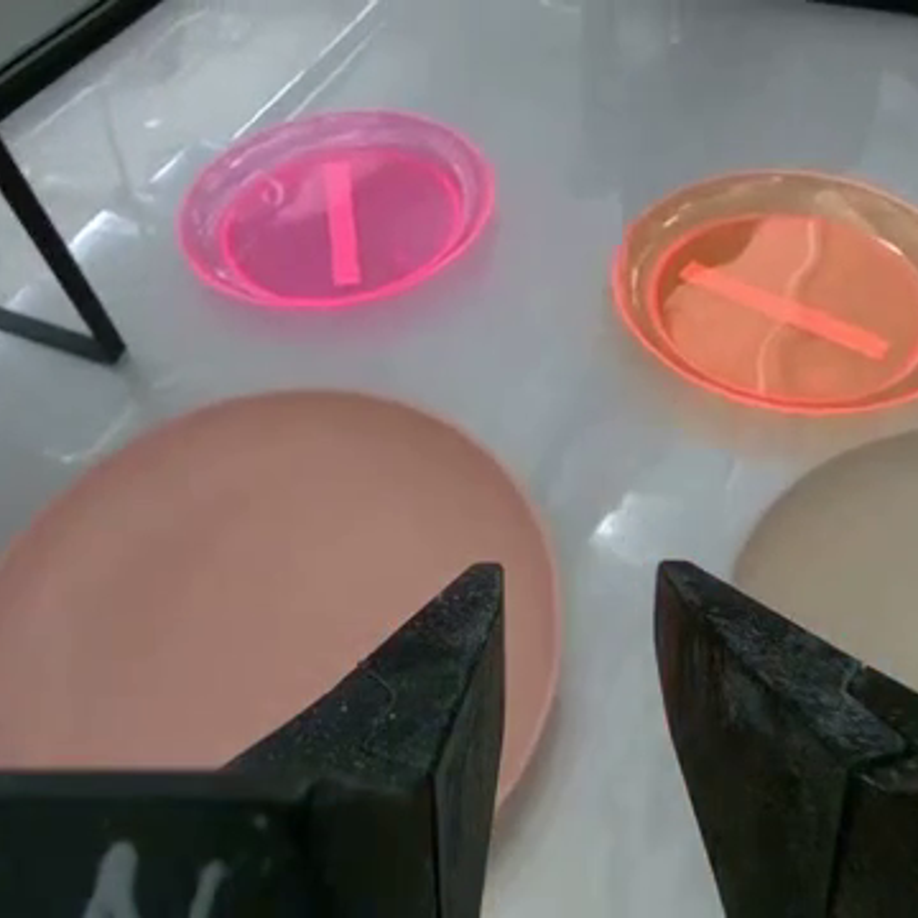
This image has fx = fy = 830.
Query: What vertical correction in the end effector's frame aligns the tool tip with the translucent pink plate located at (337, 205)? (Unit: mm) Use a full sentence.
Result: The up/down move of the end effector in its own frame that lines it up with the translucent pink plate located at (337, 205) is 37 mm up.
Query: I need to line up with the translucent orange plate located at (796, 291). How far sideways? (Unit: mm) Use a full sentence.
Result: Laterally, the translucent orange plate located at (796, 291) lies away from the gripper tips by 121 mm to the right.
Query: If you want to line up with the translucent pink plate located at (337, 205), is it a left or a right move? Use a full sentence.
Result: Aligning the TCP with the translucent pink plate located at (337, 205) requires a shift to the left.
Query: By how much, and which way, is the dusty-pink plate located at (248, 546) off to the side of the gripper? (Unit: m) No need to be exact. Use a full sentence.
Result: Centering the tool tip on the dusty-pink plate located at (248, 546) calls for a sideways translation of 0.10 m to the left.
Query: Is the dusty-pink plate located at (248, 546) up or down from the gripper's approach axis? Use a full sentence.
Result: In the end effector's frame, the vertical direction toward the dusty-pink plate located at (248, 546) is down.
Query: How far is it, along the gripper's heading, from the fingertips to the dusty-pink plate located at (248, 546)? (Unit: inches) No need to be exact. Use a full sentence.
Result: To be level with the dusty-pink plate located at (248, 546), the gripper must still advance 7 in.
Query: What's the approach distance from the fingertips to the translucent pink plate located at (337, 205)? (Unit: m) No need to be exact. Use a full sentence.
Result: The approach-axis offset between the TCP and the translucent pink plate located at (337, 205) is 0.35 m.
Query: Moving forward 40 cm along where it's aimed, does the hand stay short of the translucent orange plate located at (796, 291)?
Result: nope
